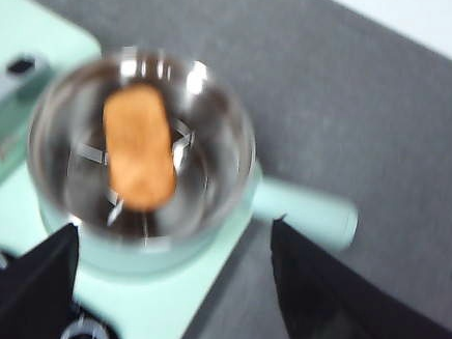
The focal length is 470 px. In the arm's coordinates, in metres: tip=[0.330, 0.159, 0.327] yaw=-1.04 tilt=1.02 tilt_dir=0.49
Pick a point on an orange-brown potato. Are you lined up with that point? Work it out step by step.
Orange-brown potato: pixel (137, 129)
Spot straight below the gripper: below the image
Error right in the image ≈ -0.015 m
Error up in the image ≈ 0.144 m
Image right, in the arm's axes = (cos(yaw), sin(yaw)) = (cos(-1.04), sin(-1.04)) = (0.506, -0.862)
Image up, in the arm's axes = (-sin(yaw), cos(yaw)) = (0.862, 0.506)
Move = error right × image right + error up × image up = -0.015 × (0.506, -0.862) + 0.144 × (0.862, 0.506) = (0.117, 0.086) m
New position = tip + move = (0.330, 0.159) + (0.117, 0.086) = (0.447, 0.245) m
Distance to move = √(0.117² + 0.086²) = 0.145 m
Lined up (within 0.02 m)? 0.145 ≥ 0.02, so no
